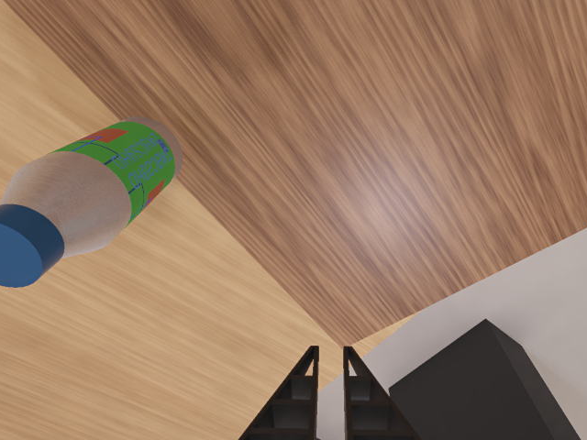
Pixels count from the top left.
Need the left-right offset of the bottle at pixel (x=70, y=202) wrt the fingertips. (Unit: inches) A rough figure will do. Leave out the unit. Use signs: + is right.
-4
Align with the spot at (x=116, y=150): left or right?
left
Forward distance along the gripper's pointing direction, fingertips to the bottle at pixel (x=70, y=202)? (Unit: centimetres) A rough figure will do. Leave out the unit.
4
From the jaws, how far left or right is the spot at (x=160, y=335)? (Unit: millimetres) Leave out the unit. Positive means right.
-157
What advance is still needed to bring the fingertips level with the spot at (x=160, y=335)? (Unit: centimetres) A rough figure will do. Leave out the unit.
14
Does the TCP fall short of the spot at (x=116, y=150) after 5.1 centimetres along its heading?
yep
